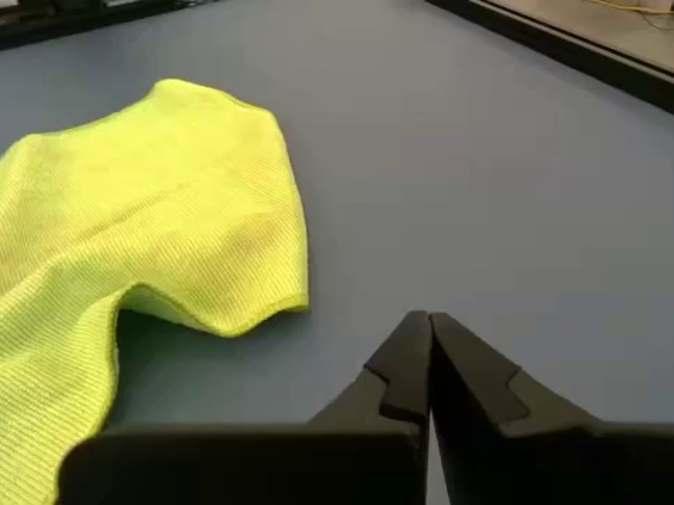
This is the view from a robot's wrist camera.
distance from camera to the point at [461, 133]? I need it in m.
Around 0.30 m
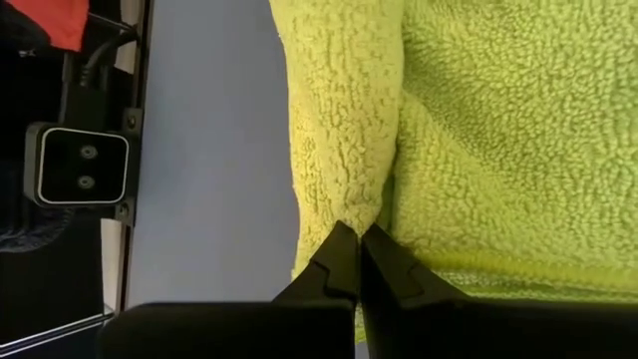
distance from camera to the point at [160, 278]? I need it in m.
Around 0.22 m
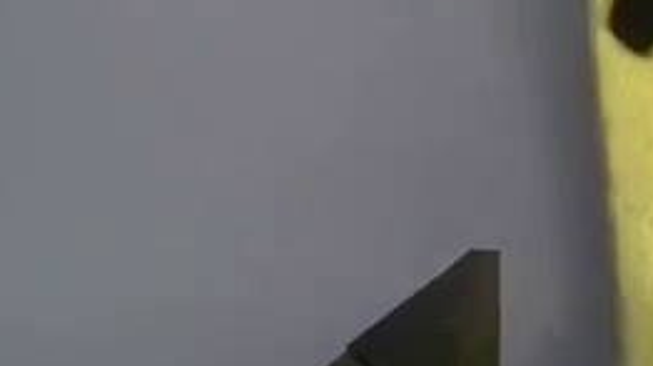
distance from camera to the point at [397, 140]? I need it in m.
Around 0.17 m
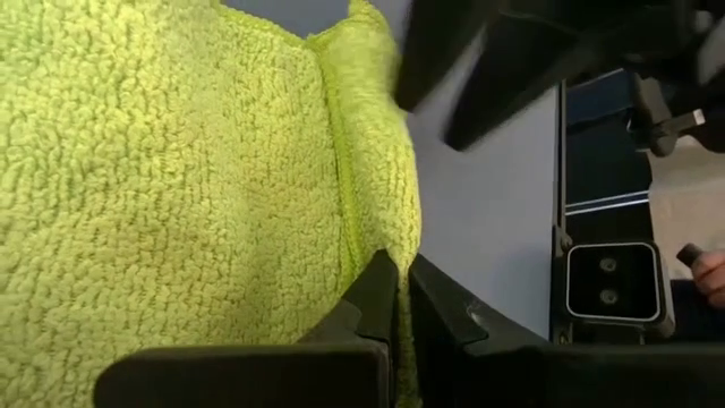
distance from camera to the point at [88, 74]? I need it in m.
Around 0.08 m
